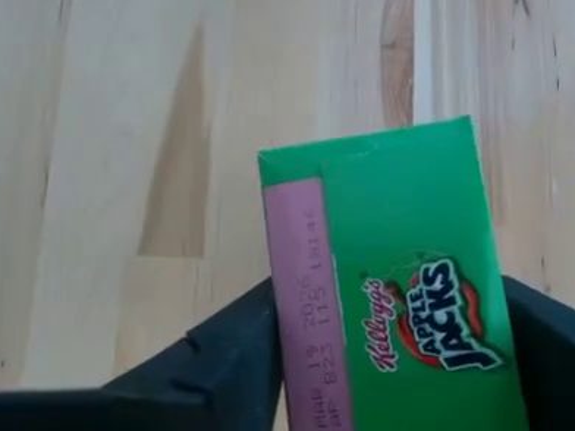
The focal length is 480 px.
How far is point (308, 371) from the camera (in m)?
0.08
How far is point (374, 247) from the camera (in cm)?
8.4
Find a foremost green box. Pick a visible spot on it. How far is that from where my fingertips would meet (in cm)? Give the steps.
Where the fingertips would meet: pixel (396, 296), depth ≈ 10.9 cm
Foremost green box: pixel (437, 421), depth ≈ 8.0 cm
Forward = object depth − fingertip depth = 8.0 − 10.9 = -2.9 cm
Right of the fingertips ≈ 0.4 cm
Down from the fingertips ≈ 1.6 cm
Total distance = √(forward² + right² + down²) = √((-2.9)² + 0.4² + 1.6²) = 3.3 cm
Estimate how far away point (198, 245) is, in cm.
21.6
